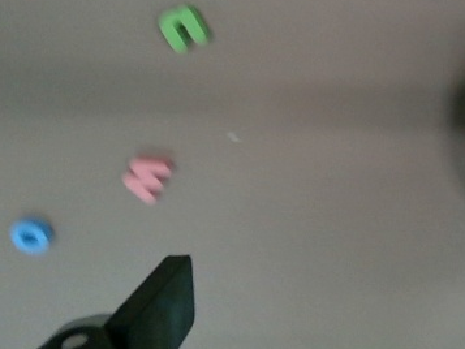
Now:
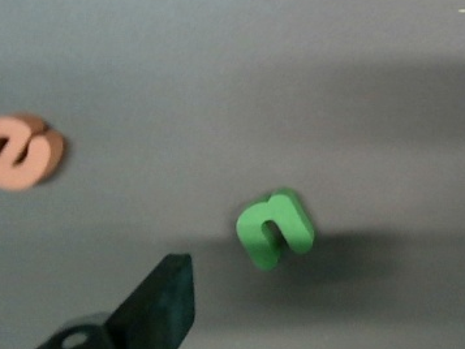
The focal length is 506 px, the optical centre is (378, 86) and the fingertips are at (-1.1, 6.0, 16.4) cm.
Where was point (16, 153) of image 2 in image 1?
out of view
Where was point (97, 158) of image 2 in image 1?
out of view
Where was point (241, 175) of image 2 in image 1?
out of view
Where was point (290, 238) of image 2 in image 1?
[192, 34]
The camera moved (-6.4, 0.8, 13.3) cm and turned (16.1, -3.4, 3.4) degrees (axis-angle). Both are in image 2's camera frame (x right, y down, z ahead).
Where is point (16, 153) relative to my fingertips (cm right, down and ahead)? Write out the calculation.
Match in image 1: out of view, so can't triangulate
Depth ≈ 17.0 cm
Right of the camera = (x - centre x) × depth / focal length = (16 - 378) × 17.0 / 506 = -12.2 cm
Down from the camera = (y - centre y) × depth / focal length = (153 - 86) × 17.0 / 506 = 2.3 cm
Offset = (right, down, depth) - fingertips = (-12.2, 2.3, 17.0) - (-1.1, 6.0, 16.4) = (-11.1, -3.7, 0.6) cm
Between the fingers? no
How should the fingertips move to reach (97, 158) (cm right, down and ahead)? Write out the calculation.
Match in image 1: out of view, so can't triangulate
Depth ≈ 18.1 cm
Right of the camera ≈ -10.2 cm
Down from the camera ≈ 2.6 cm
Offset = (right, down, depth) - fingertips = (-10.2, 2.6, 18.1) - (-1.1, 6.0, 16.4) = (-9.1, -3.4, 1.7) cm
Between the fingers? no
